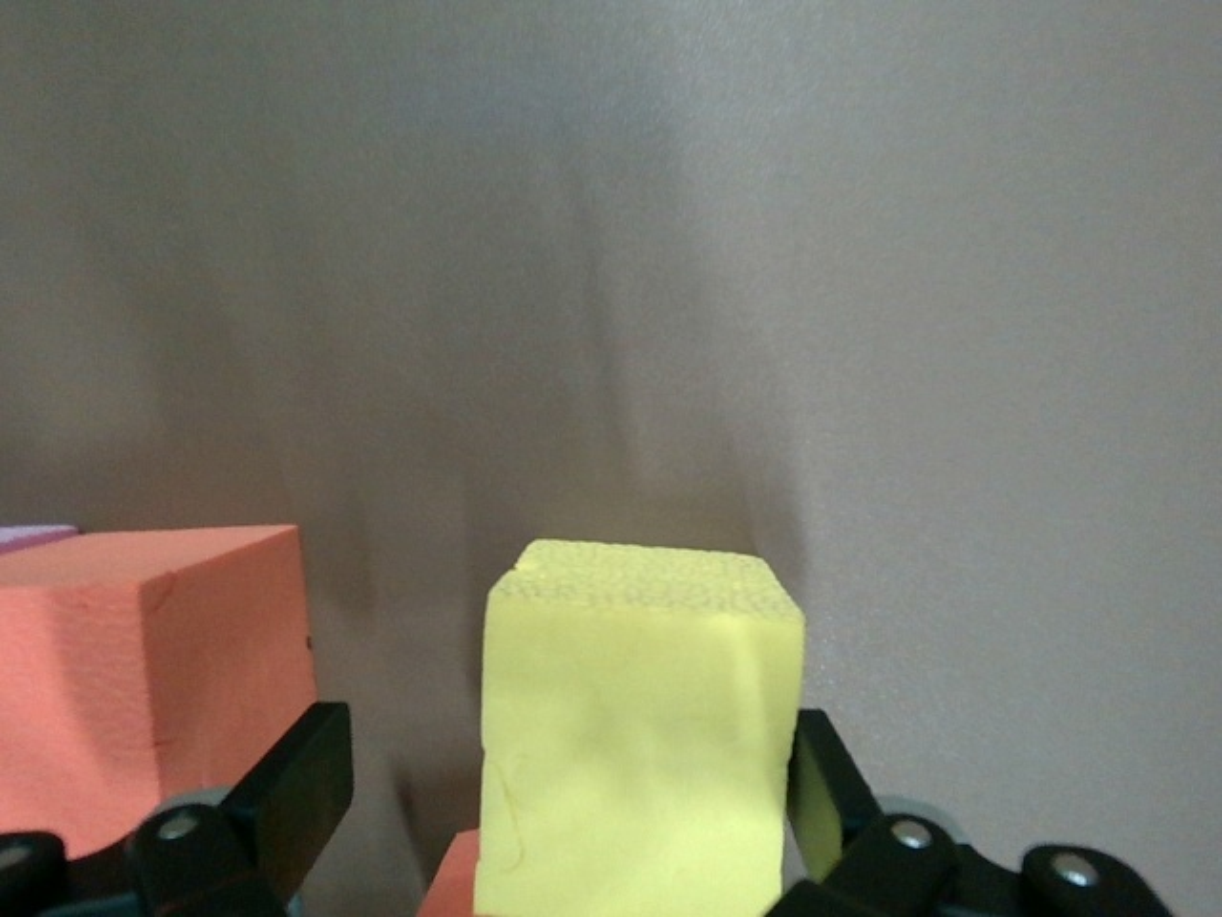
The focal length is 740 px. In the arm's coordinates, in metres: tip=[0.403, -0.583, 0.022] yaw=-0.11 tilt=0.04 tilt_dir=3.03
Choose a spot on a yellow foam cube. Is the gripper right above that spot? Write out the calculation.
Yellow foam cube: pixel (642, 667)
Going straight down, the gripper lands at: (570, 746)
Offset right in the image ≈ 0.017 m
Offset up in the image ≈ 0.029 m
Image right, in the arm's axes = (cos(yaw), sin(yaw)) = (cos(-0.11), sin(-0.11)) = (0.994, -0.110)
Image up, in the arm's axes = (-sin(yaw), cos(yaw)) = (0.110, 0.994)
Move = offset right × image right + offset up × image up = 0.017 × (0.994, -0.110) + 0.029 × (0.110, 0.994) = (0.020, 0.027) m
Goal = tip + move = (0.403, -0.583) + (0.020, 0.027) = (0.423, -0.556) m
Distance to move = √(0.020² + 0.027²) = 0.034 m
Lined up (within 0.02 m)? 0.034 ≥ 0.02, so no
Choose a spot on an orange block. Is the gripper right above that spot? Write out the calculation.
Orange block: pixel (155, 648)
Going straight down, the gripper lands at: (570, 746)
Offset right in the image ≈ -0.074 m
Offset up in the image ≈ 0.032 m
Image right, in the arm's axes = (cos(yaw), sin(yaw)) = (cos(-0.11), sin(-0.11)) = (0.994, -0.110)
Image up, in the arm's axes = (-sin(yaw), cos(yaw)) = (0.110, 0.994)
Move = offset right × image right + offset up × image up = -0.074 × (0.994, -0.110) + 0.032 × (0.110, 0.994) = (-0.070, 0.040) m
Goal = tip + move = (0.403, -0.583) + (-0.070, 0.040) = (0.333, -0.543) m
Distance to move = √((-0.070)² + 0.040²) = 0.081 m
Lined up (within 0.02 m)? 0.081 ≥ 0.02, so no
